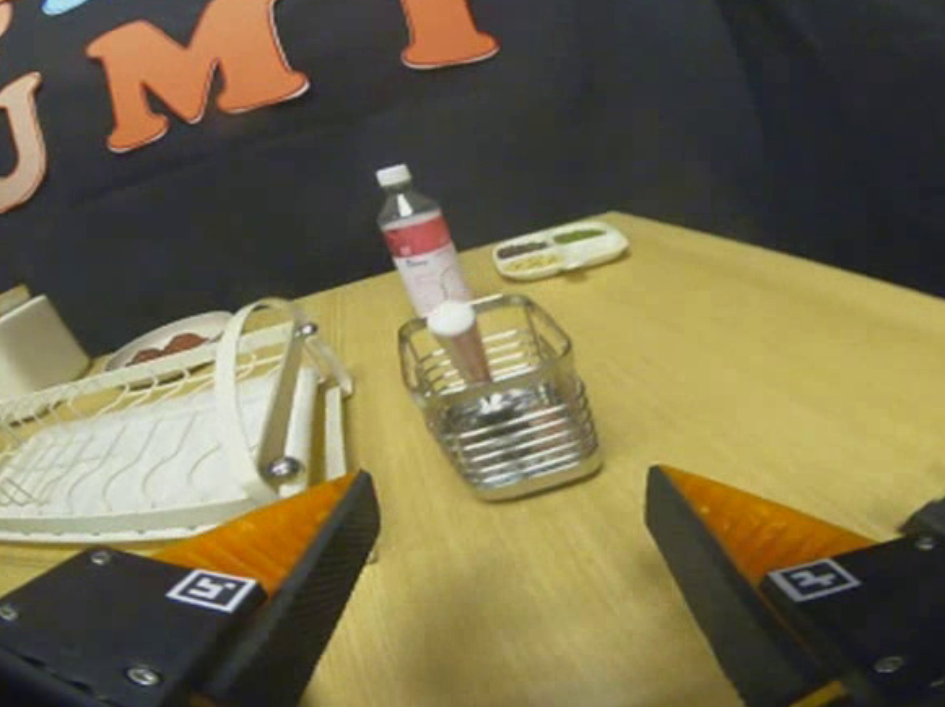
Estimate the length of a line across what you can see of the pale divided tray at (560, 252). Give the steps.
True size ≈ 15.6 cm
Edges: (495, 266), (625, 235)
Apparent size = √((625 - 495)² + (266 - 235)²) = 134 px
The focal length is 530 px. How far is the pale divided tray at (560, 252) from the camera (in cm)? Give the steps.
Depth = focal length · true size / apparent size = 530 · 15.6 / 134 = 61.7 cm
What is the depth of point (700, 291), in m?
0.427
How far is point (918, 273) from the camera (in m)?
0.615
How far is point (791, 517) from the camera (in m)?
0.102
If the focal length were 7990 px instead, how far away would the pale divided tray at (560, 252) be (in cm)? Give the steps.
Depth = focal length · true size / apparent size = 7990 · 15.6 / 134 = 930.2 cm
